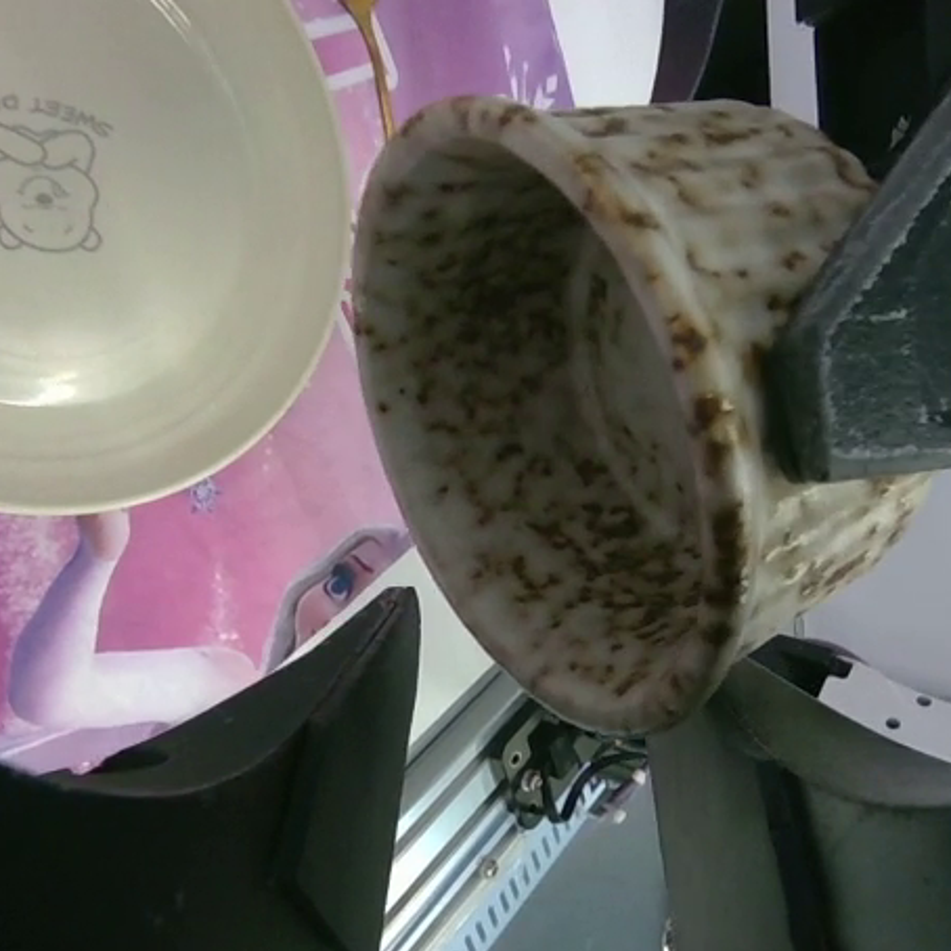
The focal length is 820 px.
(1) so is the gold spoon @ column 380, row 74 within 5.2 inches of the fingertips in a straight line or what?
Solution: No.
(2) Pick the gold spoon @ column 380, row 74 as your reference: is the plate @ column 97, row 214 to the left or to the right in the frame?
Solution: left
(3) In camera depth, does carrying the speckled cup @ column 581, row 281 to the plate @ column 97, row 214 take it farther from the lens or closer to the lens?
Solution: farther
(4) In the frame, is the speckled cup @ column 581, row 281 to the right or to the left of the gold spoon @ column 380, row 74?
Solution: right
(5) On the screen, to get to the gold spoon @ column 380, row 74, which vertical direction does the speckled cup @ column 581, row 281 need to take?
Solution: up
